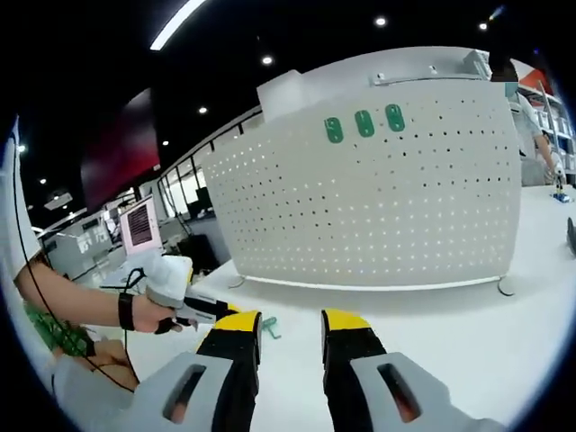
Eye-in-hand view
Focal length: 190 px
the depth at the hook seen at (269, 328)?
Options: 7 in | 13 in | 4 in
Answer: 13 in
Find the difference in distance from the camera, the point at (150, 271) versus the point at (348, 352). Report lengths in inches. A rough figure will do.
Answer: 5 in
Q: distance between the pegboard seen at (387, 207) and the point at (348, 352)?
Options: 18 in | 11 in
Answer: 11 in
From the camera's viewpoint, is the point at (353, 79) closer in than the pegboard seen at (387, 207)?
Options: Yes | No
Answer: No
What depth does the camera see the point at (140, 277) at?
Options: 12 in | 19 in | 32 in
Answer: 19 in
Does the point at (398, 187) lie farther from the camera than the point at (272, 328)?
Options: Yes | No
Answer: No
